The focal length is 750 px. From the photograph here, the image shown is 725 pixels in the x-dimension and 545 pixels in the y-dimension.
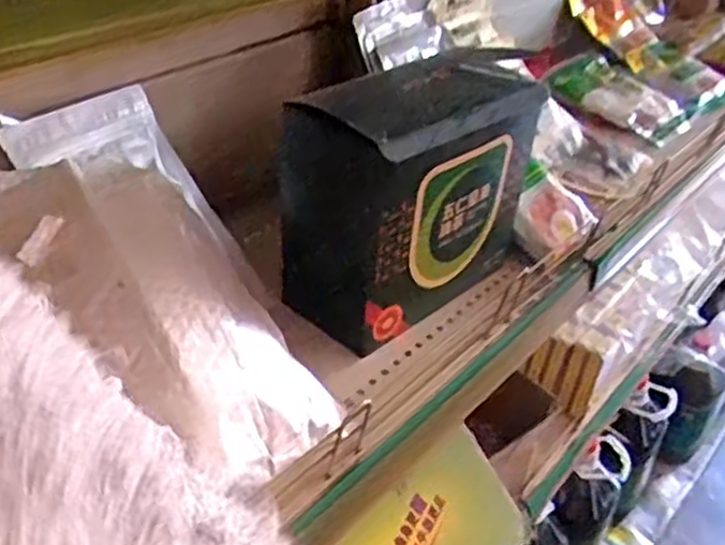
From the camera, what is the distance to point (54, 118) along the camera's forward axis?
0.541 meters

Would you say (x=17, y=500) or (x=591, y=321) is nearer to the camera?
(x=17, y=500)

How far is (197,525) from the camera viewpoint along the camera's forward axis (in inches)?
7.22

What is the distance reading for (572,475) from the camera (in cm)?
125.5

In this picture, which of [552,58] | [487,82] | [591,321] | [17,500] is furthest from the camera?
[552,58]

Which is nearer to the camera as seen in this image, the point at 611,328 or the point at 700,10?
the point at 611,328

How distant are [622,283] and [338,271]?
2.272 feet

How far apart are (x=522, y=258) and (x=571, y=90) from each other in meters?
0.421

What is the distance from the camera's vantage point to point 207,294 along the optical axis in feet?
1.617

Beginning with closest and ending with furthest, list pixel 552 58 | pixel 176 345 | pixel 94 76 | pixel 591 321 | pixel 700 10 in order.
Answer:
pixel 176 345 → pixel 94 76 → pixel 591 321 → pixel 552 58 → pixel 700 10

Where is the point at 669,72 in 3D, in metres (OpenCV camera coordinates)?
(0.461, -0.300, 1.125)

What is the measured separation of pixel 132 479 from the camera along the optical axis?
0.171m

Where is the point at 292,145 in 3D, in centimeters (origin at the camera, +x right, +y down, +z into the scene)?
(-5.2, -9.5, 55.8)

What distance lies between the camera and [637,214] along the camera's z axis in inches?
30.86

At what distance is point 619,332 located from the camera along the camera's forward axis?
106.7 centimetres

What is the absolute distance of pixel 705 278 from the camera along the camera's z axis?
1.408 m

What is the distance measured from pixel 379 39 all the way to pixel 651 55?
1.869 ft

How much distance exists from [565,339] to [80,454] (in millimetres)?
977

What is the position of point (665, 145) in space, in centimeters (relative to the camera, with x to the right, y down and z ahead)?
(38.6, -16.2, 95.5)

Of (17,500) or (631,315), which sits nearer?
(17,500)

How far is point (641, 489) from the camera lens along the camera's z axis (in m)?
1.508

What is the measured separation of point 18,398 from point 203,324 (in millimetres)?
335

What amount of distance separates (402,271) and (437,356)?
75 mm
